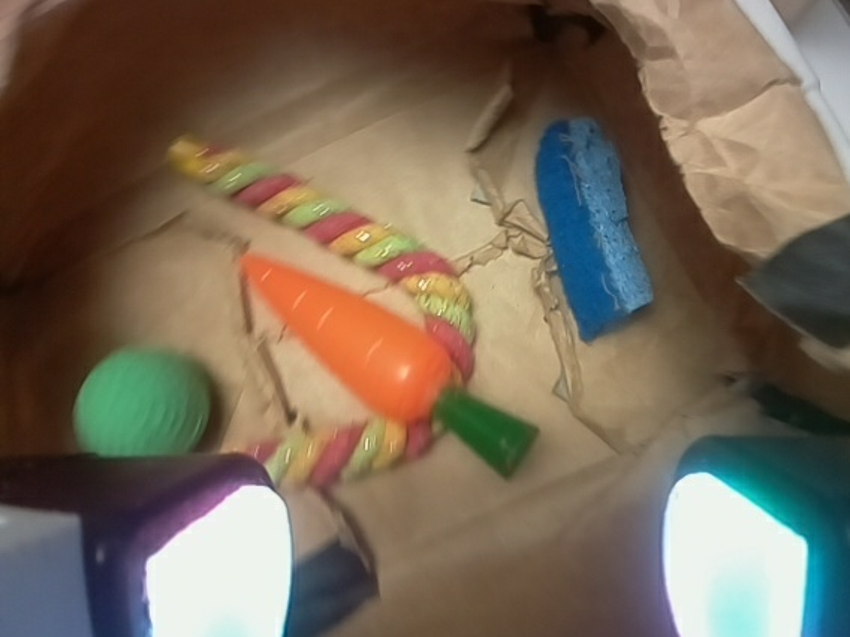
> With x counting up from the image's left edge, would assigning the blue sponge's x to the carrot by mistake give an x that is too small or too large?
too large
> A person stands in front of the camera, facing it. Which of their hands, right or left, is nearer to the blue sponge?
left
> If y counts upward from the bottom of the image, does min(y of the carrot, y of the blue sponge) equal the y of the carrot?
yes
